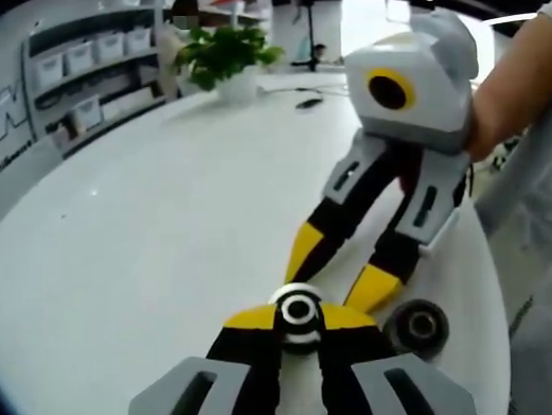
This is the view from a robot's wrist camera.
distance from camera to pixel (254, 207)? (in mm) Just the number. 235
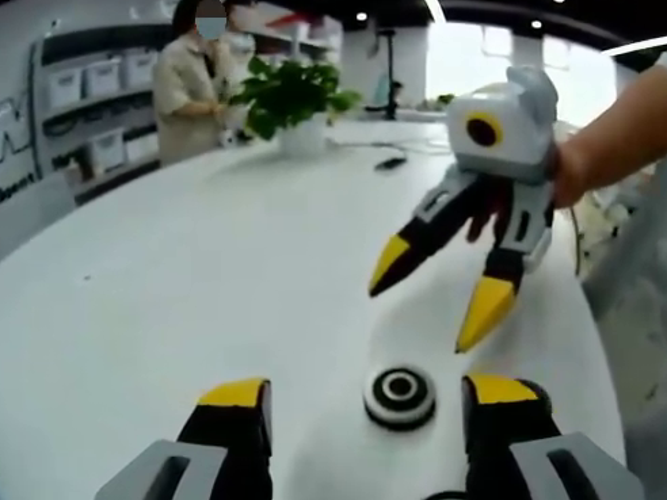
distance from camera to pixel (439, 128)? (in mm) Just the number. 1390
